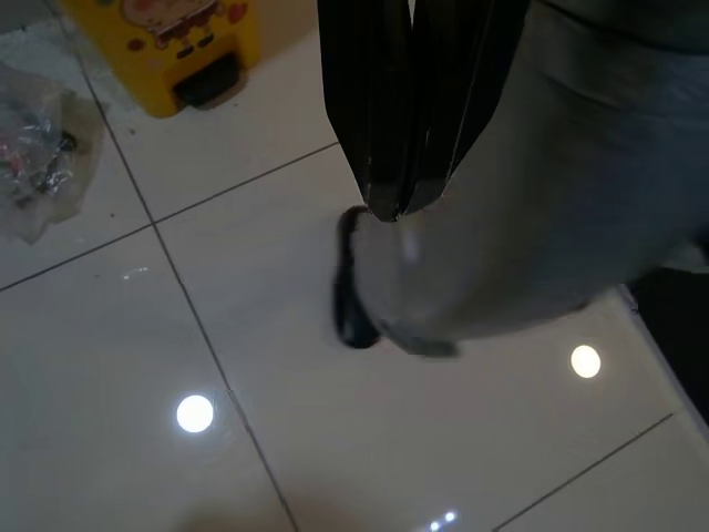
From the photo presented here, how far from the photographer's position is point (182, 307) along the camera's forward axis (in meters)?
0.595

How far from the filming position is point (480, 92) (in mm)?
70

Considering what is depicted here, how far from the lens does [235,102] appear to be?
25.56 inches

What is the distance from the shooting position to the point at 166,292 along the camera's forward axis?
0.596m

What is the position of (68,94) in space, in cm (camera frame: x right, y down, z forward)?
(-41.4, -25.8, 62.6)

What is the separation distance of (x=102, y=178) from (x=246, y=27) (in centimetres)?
28.8

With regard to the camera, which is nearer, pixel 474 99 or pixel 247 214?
pixel 474 99

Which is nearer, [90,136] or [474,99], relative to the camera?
[474,99]

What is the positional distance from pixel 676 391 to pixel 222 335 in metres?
0.668

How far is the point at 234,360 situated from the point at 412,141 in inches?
22.06

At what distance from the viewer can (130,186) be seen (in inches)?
24.19

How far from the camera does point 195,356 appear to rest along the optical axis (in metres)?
0.587

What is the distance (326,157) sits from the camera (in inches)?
25.57

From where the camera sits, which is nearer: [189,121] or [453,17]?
[453,17]

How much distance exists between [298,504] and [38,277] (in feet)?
1.493

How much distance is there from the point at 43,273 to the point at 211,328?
23.3 cm

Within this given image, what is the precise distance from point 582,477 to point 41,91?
88.4 cm

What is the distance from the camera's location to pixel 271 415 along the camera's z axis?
583mm

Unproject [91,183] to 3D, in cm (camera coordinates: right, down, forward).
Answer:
(-36.8, -12.6, 60.8)

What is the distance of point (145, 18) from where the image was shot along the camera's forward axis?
0.465 meters

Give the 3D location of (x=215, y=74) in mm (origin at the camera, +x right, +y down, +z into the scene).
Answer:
(-196, -279, 613)
